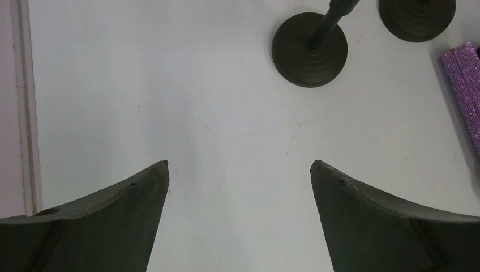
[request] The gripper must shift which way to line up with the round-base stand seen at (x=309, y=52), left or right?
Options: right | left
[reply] right
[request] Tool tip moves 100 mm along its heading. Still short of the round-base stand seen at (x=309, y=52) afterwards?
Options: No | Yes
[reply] Yes
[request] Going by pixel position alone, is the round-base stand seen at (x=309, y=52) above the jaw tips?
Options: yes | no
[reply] yes
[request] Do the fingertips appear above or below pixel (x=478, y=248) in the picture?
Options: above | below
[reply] above
